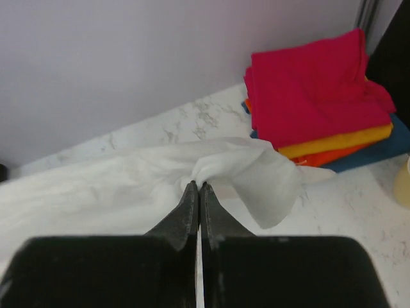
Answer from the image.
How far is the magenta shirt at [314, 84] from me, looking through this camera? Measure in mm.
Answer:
459 mm
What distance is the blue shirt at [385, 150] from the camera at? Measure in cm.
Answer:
45.1 cm
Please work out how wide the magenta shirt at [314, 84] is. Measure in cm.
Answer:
20.3 cm
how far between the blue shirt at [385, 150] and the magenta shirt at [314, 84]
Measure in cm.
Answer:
17.6 cm
